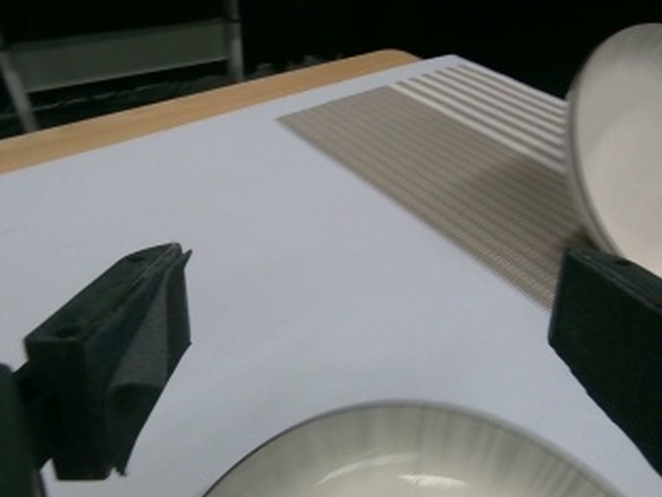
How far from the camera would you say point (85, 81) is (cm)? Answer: 149.3
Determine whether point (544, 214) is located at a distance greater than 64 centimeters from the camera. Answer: no
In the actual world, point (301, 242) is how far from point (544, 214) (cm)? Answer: 18.7
